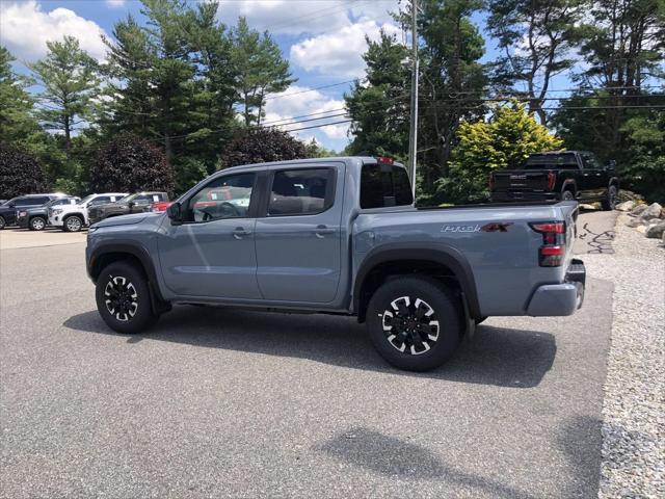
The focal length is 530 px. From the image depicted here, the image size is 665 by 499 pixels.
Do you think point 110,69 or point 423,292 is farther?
point 110,69

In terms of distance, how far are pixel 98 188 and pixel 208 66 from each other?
751 inches

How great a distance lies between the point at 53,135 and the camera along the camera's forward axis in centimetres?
5272

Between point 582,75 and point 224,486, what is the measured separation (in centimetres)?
3516

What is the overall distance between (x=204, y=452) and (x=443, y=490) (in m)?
1.44

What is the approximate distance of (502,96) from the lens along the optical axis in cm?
3528

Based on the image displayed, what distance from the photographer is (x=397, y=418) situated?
12.0 feet

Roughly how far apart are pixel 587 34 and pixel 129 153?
2919 cm

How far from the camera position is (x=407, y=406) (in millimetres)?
3836

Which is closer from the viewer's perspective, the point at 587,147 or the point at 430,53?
the point at 587,147

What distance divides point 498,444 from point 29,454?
2.88 m

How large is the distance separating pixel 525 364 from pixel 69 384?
3930mm

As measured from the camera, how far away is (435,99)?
3797cm

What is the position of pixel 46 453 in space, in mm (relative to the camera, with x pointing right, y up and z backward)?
(-1759, -1255, -3246)

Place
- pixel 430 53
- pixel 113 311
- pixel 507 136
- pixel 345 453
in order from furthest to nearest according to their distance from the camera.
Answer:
pixel 430 53, pixel 507 136, pixel 113 311, pixel 345 453

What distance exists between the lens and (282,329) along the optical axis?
6086mm

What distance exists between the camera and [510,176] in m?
14.8

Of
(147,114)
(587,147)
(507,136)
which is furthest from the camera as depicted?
(147,114)

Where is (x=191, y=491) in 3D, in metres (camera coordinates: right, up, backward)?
(-0.75, -1.29, -2.82)

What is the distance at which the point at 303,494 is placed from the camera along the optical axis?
2.77 m

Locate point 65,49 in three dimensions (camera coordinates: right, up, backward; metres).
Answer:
(-25.92, 19.45, -51.38)

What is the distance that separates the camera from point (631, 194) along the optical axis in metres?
23.8

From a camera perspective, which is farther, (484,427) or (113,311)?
(113,311)
